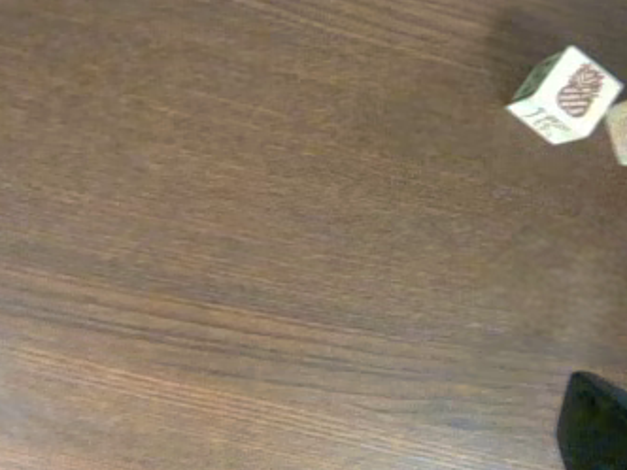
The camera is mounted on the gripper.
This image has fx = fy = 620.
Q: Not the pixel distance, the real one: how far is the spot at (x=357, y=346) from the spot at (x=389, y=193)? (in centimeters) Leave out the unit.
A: 7.4
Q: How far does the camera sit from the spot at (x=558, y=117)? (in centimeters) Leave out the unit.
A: 27.7
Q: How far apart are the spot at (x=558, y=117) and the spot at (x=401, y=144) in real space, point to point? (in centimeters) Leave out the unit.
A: 7.0
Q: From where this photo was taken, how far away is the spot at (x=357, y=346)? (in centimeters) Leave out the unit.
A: 29.5
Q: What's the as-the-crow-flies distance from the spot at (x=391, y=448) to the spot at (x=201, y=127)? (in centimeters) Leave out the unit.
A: 17.6
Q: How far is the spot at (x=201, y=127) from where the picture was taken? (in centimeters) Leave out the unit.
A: 28.5
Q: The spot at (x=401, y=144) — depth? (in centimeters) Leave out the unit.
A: 29.8
